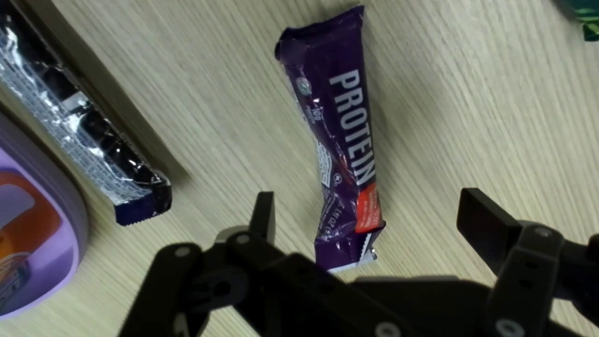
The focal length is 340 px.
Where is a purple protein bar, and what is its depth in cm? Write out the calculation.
Location: (346, 131)
Endpoints: (318, 22), (342, 270)
Size in pixels = sqrt((342 - 318)^2 + (270 - 22)^2) = 249 px
Real size: about 13.4 cm
Depth = focal length * real size / size in pixels = 340 * 13.4 / 249 = 18.3 cm
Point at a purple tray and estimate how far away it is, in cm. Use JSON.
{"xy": [75, 230], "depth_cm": 21.6}
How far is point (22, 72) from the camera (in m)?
0.179
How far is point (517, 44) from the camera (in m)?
0.169
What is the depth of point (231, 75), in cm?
19.0
